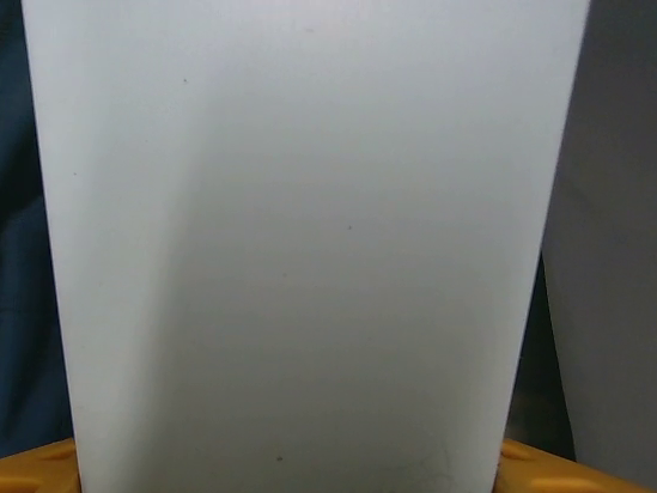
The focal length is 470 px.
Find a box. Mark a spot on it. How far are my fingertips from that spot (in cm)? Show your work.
Where the fingertips would meet: at (283, 454), depth: about 9.4 cm
Box: at (293, 275), depth: about 5.9 cm
Forward = object depth - fingertip depth = 5.9 - 9.4 = -3.5 cm
Right of the fingertips: about 0.1 cm
Down from the fingertips: about -3.5 cm
Distance = sqrt(forward^2 + right^2 + down^2) = sqrt((-3.5)^2 + 0.1^2 + (-3.5)^2) = 5.0 cm
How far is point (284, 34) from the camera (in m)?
0.052
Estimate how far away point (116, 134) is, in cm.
5.6
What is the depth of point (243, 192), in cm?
5.6
